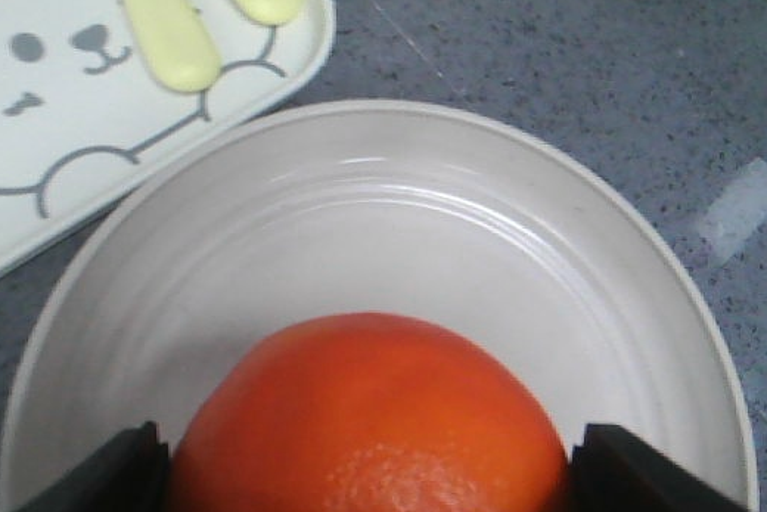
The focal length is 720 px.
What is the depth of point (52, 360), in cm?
17.6
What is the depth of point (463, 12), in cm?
26.6
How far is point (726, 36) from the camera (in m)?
0.293
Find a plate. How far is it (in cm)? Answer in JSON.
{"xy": [438, 214], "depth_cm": 23.1}
